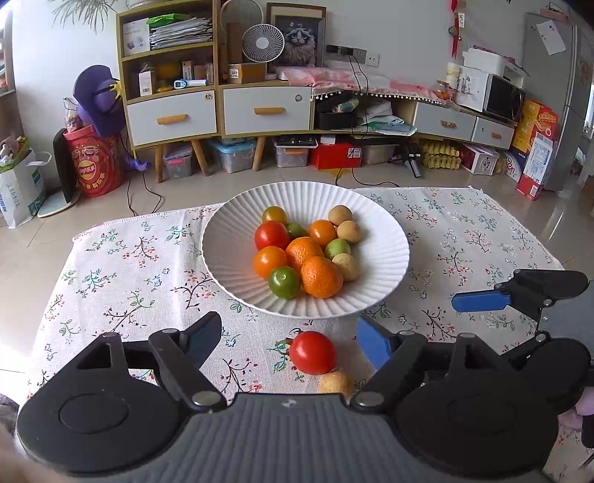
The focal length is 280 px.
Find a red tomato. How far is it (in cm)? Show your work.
Position in the image: (269, 233)
Edges: (254, 236), (289, 234)
Apparent span = sqrt((289 - 254)^2 + (236 - 234)^2) = 35 px
Real span: about 3.4 cm
Distance = focal length * real span / apparent span = 280 * 3.4 / 35 = 27.2 cm
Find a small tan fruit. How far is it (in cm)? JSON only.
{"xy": [339, 213], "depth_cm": 29.6}
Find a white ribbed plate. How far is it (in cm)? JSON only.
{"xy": [229, 250], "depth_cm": 26.9}
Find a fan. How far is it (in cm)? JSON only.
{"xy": [263, 42], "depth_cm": 88.5}
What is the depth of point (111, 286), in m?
0.261
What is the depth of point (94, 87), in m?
0.755
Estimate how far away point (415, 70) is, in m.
1.176
